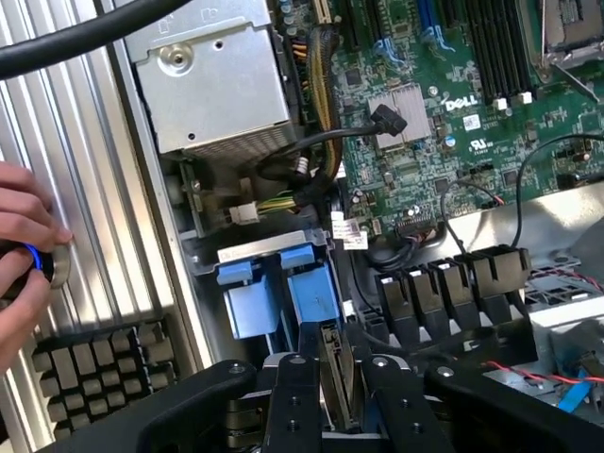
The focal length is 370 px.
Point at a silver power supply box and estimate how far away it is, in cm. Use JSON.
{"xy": [204, 61], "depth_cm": 16.7}
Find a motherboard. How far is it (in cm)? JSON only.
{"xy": [489, 79], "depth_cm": 30.5}
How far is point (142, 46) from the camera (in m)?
0.165
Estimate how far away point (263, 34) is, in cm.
16.6
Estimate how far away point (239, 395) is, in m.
0.099
